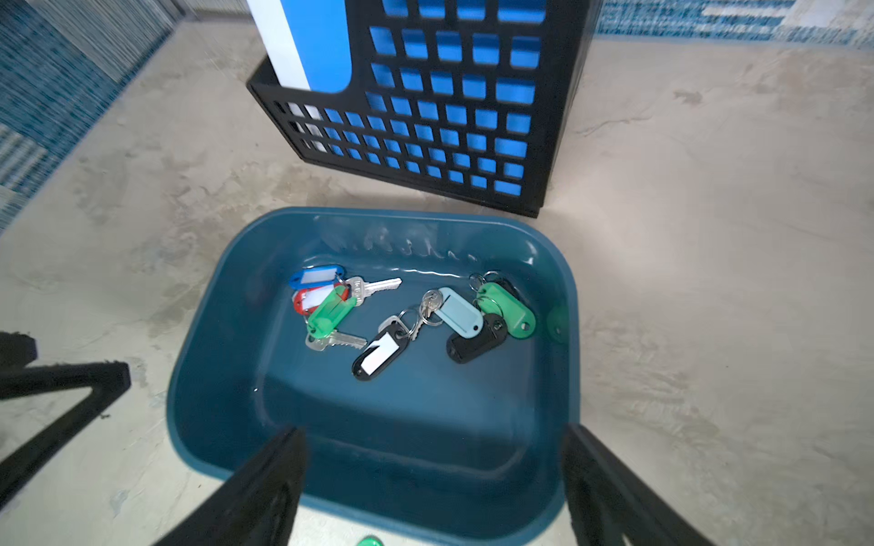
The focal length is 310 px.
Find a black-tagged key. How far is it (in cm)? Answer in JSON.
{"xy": [462, 349], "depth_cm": 23.4}
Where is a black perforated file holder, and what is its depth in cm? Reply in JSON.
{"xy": [444, 120], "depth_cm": 21.6}
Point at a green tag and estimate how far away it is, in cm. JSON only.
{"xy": [496, 302], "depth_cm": 23.5}
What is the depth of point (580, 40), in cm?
14.6
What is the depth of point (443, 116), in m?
0.213
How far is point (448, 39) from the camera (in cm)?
16.7
